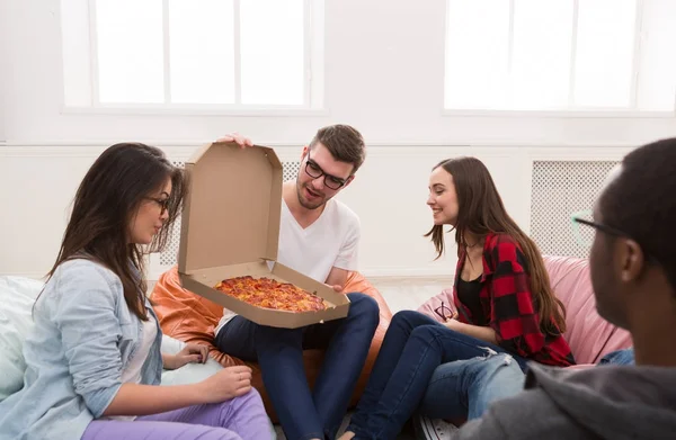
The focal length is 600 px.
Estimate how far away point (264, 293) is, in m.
1.795
